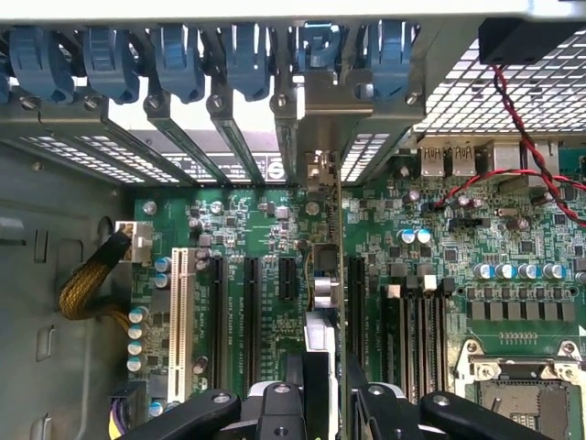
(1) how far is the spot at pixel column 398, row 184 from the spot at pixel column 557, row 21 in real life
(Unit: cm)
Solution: About 14.9cm apart.
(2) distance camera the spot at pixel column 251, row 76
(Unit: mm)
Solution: It's about 103mm away.
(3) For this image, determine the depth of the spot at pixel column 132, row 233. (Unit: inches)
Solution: Maybe 7.8in.
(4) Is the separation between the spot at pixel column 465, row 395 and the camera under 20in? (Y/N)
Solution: Y
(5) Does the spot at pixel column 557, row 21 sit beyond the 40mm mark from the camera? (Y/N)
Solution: Y
